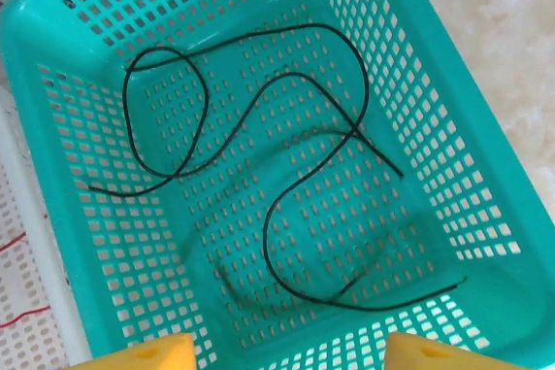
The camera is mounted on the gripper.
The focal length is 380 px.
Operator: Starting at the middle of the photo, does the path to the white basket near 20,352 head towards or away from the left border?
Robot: Towards.
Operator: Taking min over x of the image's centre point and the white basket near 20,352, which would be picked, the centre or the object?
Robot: The object.
